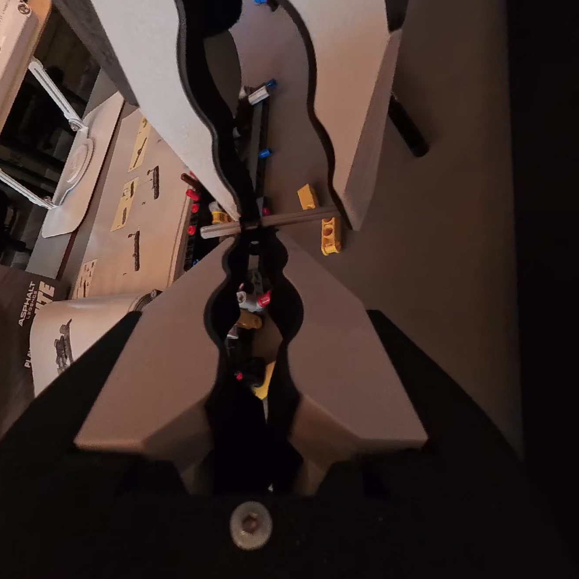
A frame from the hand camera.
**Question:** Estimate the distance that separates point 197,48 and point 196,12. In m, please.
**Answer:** Roughly 0.009m.

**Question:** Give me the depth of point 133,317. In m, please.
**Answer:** I'd estimate 0.090m.

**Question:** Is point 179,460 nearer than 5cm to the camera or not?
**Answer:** no

